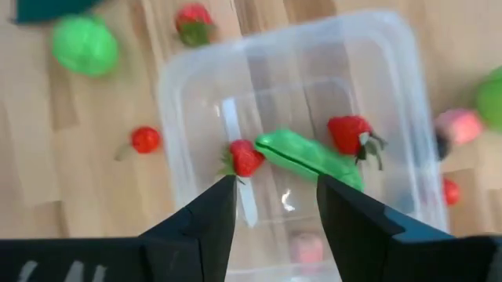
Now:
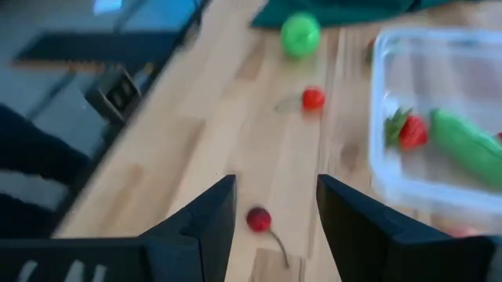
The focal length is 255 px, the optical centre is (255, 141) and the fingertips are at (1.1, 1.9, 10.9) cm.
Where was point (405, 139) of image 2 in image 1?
[240, 171]
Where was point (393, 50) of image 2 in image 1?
[191, 71]
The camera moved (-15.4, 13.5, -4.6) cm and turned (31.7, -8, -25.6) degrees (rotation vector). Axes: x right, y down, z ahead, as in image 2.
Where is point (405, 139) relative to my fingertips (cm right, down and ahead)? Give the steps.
In image 1: (240, 171)
Lens distortion: small
Corrected for the turn = (240, 171) rotated by (-31.7, 8, 25.6) degrees = (225, 333)
Shift in y = 333 − 139 = 194 px
Pixels from centre = 333 − 141 = 192 px
Depth = (focal length × move down − pixels from centre × move ahead) / shift = (255 × 13.5 − 192 × (-4.6)) / 194 = (3442.5 − (-883.2)) / 194 = 4325.7 / 194 = 22.3 cm
Right of the camera = (x − centre x) × depth / focal length = (405 − 255) × 22.3 / 255 = 13.1 cm
Down from the camera = (y − centre y) × depth / focal length = (139 − 141) × 22.3 / 255 = -0.2 cm
Offset = (right, down, depth) − fingertips = (13.1, -0.2, 22.3) − (1.1, 1.9, 10.9) = (12.0, -2.1, 11.4) cm
Between the fingers? no
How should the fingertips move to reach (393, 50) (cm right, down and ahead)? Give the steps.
In image 1: (191, 71)
Lens distortion: small
Corrected for the turn = (191, 71) rotated by (-31.7, 8, 25.6) degrees = (232, 199)
Shift in x = 232 − 393 = -161 px
Pixels from centre = 232 − 255 = -23 px
Depth = (focal length × move right − pixels from centre × move ahead) / shift = (255 × (-15.4) − (-23) × (-4.6)) / (-161) = (-3927 − 105.8) / (-161) = -4032.8 / (-161) = 25.0 cm
Right of the camera ≈ 13.6 cm
Down from the camera ≈ -9.1 cm
Offset = (right, down, depth) − fingertips = (13.6, -9.1, 25.0) − (1.1, 1.9, 10.9) = (12.5, -11.0, 14.1) cm
Between the fingers? no
